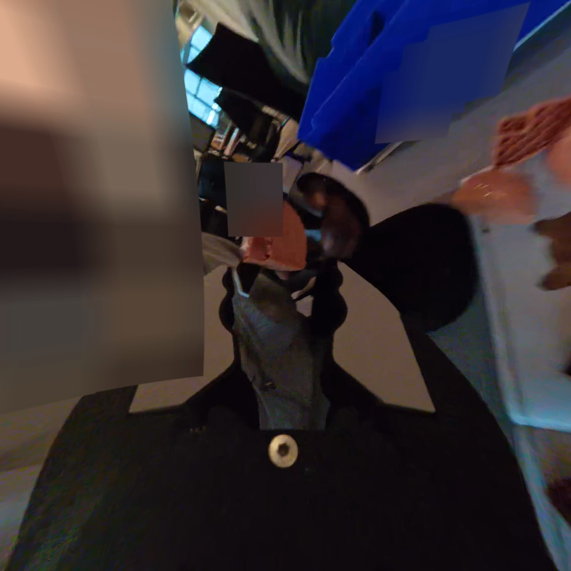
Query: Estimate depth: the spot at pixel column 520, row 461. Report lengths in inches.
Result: 5.2 inches
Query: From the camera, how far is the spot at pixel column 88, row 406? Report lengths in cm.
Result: 6.1 centimeters
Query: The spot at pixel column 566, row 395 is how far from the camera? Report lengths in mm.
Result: 124 millimeters
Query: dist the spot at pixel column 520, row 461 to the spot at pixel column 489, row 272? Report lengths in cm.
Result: 11.7 centimeters
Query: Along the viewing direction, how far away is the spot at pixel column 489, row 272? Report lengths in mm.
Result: 176 millimeters
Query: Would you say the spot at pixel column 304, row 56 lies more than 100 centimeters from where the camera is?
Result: no
